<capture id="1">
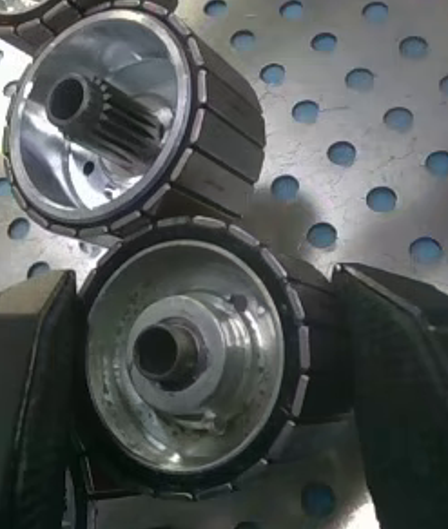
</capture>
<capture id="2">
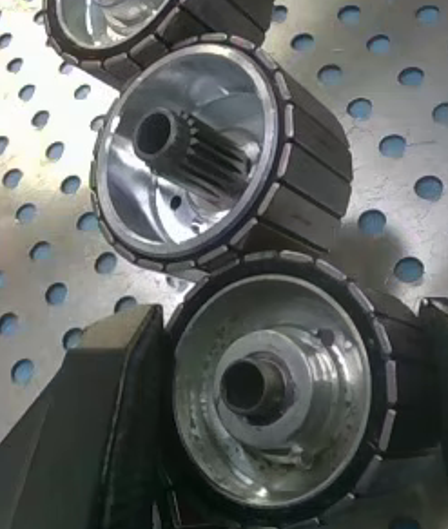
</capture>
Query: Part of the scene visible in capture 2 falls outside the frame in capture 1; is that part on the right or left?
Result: left
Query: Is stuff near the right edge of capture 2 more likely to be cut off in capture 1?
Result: no
